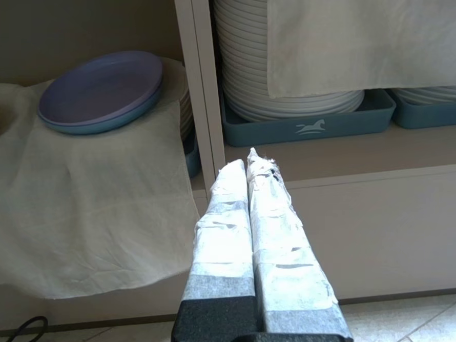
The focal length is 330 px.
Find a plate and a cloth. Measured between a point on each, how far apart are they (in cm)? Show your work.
Plate: at (109, 85), depth ≈ 52.5 cm
Cloth: at (57, 216), depth ≈ 46.3 cm
Gap in the image plane ≈ 20.9 cm
Depth gap = 52.5 − 46.3 = 6.2 cm
Total distance = √(gap in the image plane² + depth gap²) = √(20.9² + 6.2²) = 21.8 cm
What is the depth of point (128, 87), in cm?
49.8
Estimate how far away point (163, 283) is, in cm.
60.5
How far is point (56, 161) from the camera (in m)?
0.447
